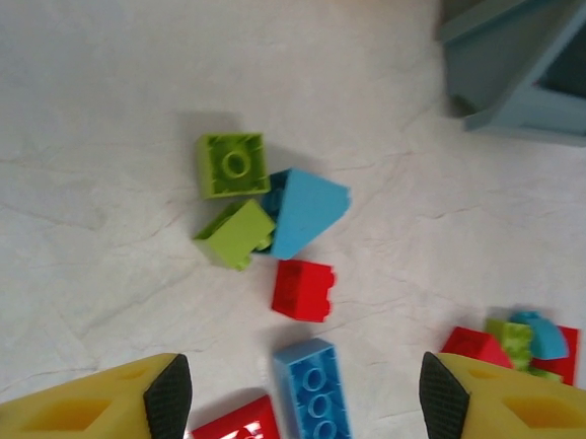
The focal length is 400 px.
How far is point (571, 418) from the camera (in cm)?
6.4
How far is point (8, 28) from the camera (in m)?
0.177
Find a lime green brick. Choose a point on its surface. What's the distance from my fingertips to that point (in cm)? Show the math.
Where the fingertips would meet: at (305, 375), depth ~ 9.3 cm
Lime green brick: at (241, 230), depth ~ 19.4 cm
Ahead = object depth - fingertip depth = 19.4 - 9.3 = 10.1 cm
Right of the fingertips ~ -3.0 cm
Down from the fingertips ~ -3.2 cm
Distance = sqrt(ahead**2 + right**2 + down**2) = sqrt(10.1**2 + (-3.0)**2 + (-3.2)**2) = 11.0 cm
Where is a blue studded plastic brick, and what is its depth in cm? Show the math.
Pixel: (304, 365)
Edges: (285, 408), (343, 396)
Span in pixels = sqrt((343 - 285)**2 + (408 - 396)**2) = 59 px
Physical span ~ 3.4 cm
Distance = focal length * physical span / span in pixels = 400 * 3.4 / 59 = 23.1 cm
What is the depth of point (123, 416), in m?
0.062
